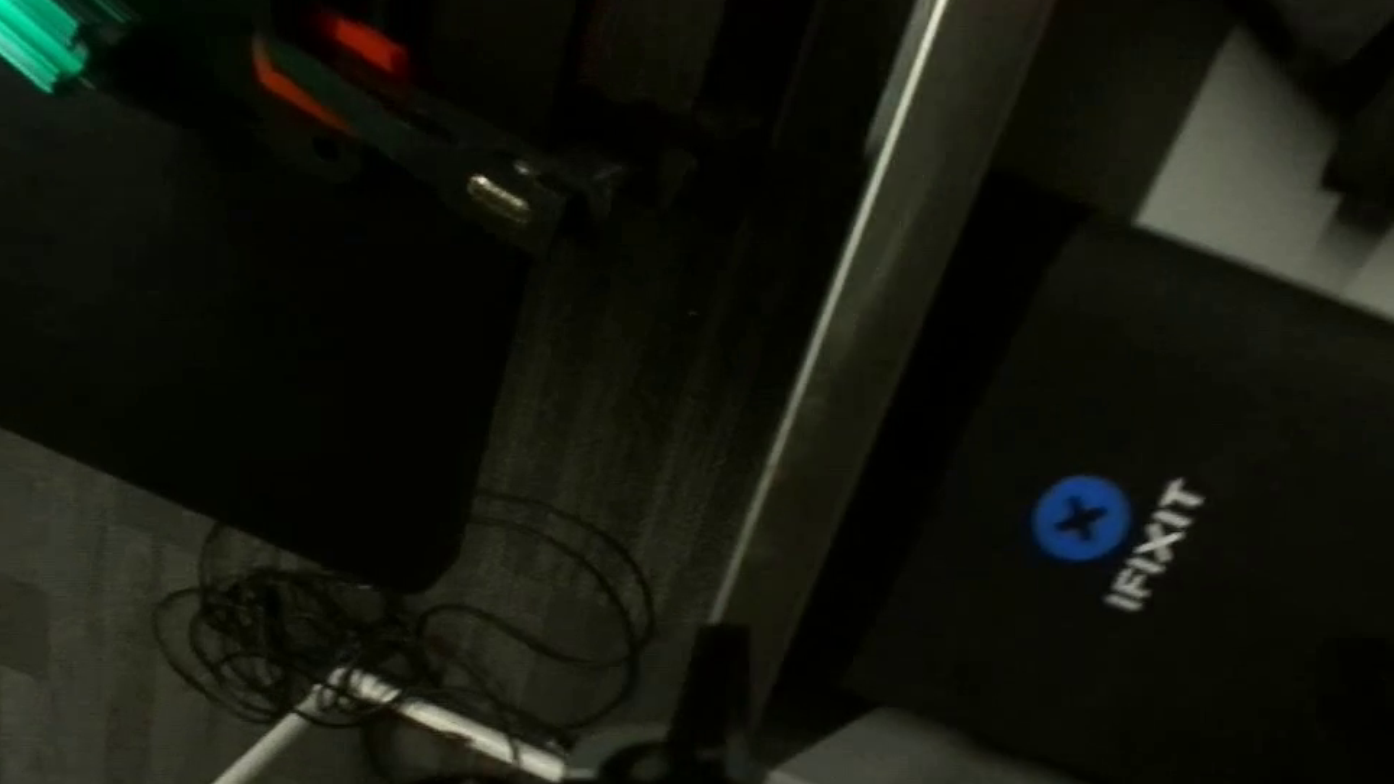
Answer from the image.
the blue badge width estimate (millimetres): 23
